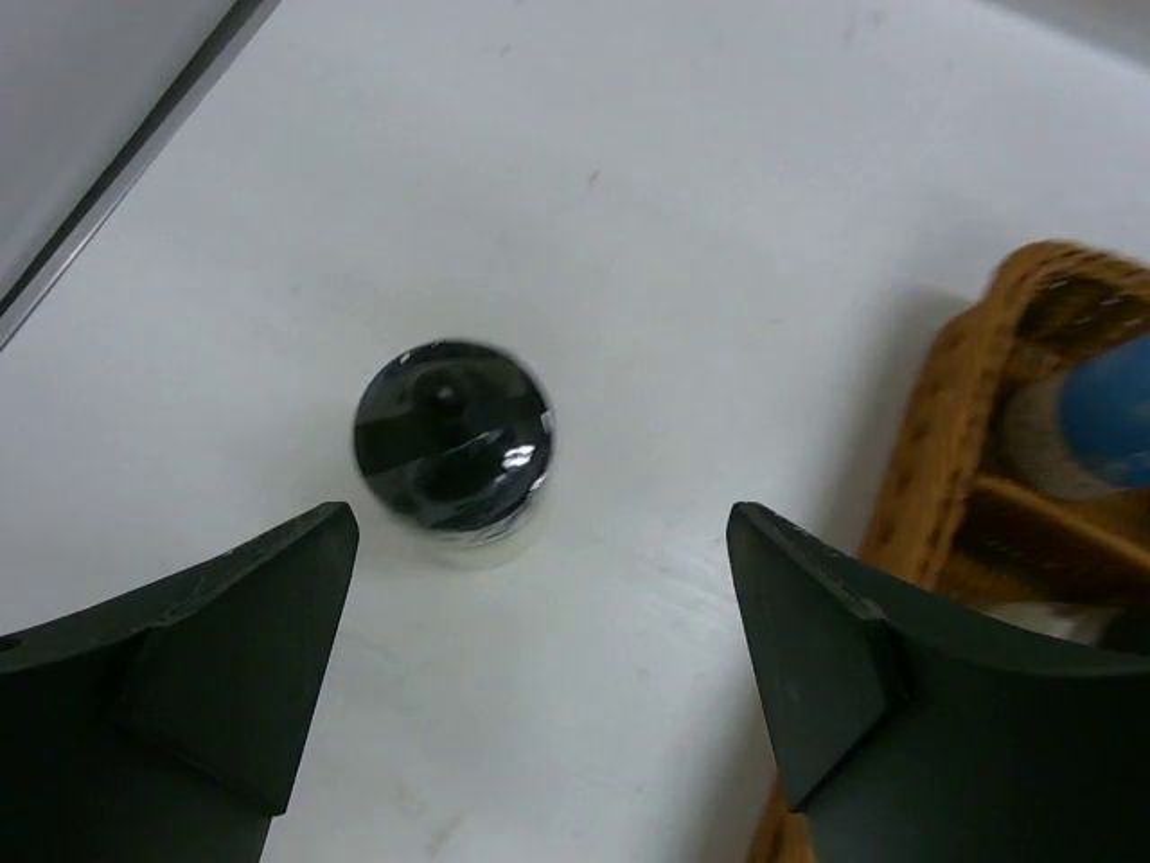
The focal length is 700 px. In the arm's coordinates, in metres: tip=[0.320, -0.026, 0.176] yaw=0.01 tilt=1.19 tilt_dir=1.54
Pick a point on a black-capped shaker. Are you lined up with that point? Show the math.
Black-capped shaker: at (453, 450)
Spot straight below the gripper: (515, 592)
Error right in the image ≈ -0.023 m
Error up in the image ≈ 0.031 m
Image right, in the arm's axes = (cos(yaw), sin(yaw)) = (cos(0.01), sin(0.01)) = (1.000, 0.010)
Image up, in the arm's axes = (-sin(yaw), cos(yaw)) = (-0.010, 1.000)
Move = error right × image right + error up × image up = -0.023 × (1.000, 0.010) + 0.031 × (-0.010, 1.000) = (-0.023, 0.031) m
Goal = tip + move = (0.320, -0.026) + (-0.023, 0.031) = (0.297, 0.005) m
Distance to move = √((-0.023)² + 0.031²) = 0.039 m
Lined up (within 0.02 m)? 0.039 ≥ 0.02, so no
